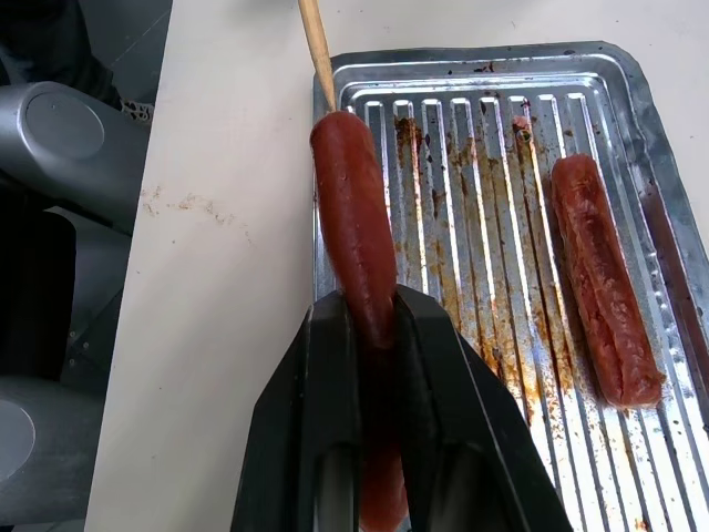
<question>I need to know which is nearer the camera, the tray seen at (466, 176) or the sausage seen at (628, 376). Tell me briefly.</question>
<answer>The sausage.</answer>
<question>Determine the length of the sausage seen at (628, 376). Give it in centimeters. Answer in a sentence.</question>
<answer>It's about 9.5 cm long.</answer>
